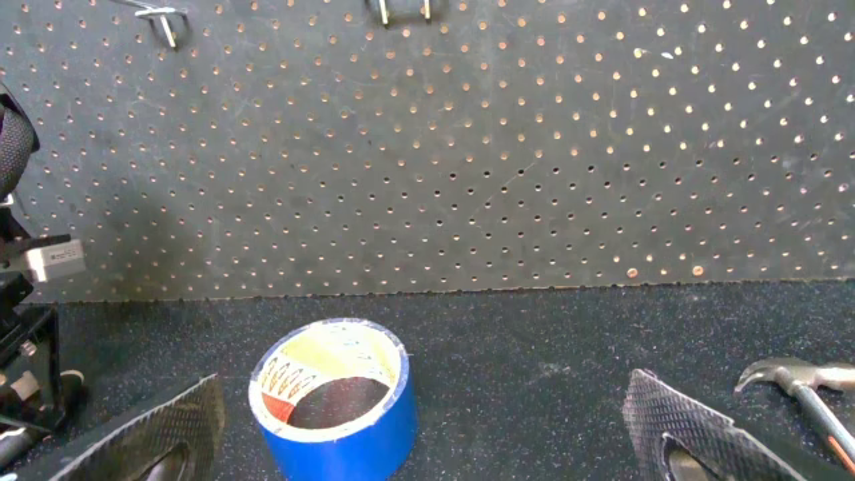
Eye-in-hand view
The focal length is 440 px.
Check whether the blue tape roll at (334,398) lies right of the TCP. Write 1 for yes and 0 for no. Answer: 0
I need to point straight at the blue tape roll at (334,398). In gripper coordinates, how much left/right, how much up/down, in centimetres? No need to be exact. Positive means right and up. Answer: -6, -15
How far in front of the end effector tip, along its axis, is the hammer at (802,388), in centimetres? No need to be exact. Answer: 11
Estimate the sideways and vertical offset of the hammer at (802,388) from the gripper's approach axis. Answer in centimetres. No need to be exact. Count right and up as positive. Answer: 21, -12
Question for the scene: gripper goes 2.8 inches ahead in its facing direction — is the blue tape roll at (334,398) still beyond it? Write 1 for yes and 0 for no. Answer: 1
